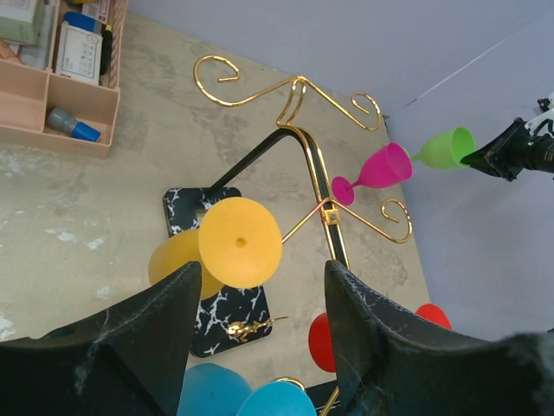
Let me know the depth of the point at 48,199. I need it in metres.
0.451 metres

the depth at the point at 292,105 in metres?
0.812 metres

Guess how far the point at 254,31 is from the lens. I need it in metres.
0.721 metres

